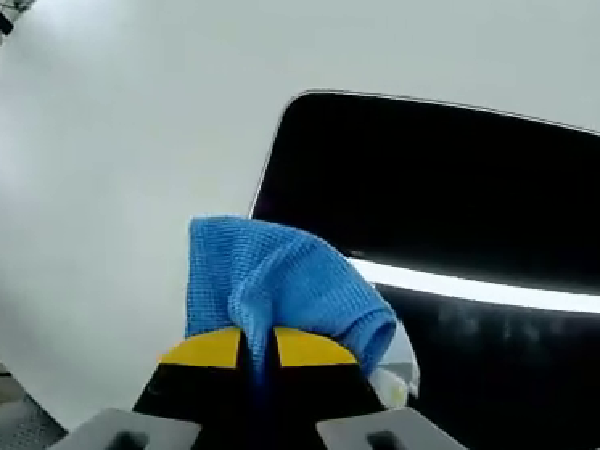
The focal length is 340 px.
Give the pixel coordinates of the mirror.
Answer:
[493,254]

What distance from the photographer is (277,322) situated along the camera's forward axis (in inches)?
4.51

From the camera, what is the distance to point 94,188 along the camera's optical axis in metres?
0.190

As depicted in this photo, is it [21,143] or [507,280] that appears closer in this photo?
[507,280]

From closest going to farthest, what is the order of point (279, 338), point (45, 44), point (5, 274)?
point (279, 338) → point (5, 274) → point (45, 44)

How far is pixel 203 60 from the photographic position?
20.9 cm

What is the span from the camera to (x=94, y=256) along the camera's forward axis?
17.4cm

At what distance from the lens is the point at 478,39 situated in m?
0.172

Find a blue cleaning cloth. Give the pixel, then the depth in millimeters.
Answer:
(277, 283), 116 millimeters

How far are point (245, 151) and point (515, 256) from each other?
0.479 feet

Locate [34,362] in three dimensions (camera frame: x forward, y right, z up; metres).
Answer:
(0.156, -0.163, -0.098)

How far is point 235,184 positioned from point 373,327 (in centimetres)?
10.1

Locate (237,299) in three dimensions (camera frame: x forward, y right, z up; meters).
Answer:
(0.113, -0.021, -0.026)

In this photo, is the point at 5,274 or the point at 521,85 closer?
the point at 521,85

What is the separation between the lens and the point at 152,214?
0.175 m

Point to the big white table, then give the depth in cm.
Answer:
(222, 29), 21.7 cm

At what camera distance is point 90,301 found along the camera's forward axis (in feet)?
0.539

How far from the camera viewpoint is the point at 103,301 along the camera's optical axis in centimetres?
16.3

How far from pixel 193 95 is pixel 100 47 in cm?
16.0

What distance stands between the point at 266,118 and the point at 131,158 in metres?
0.091
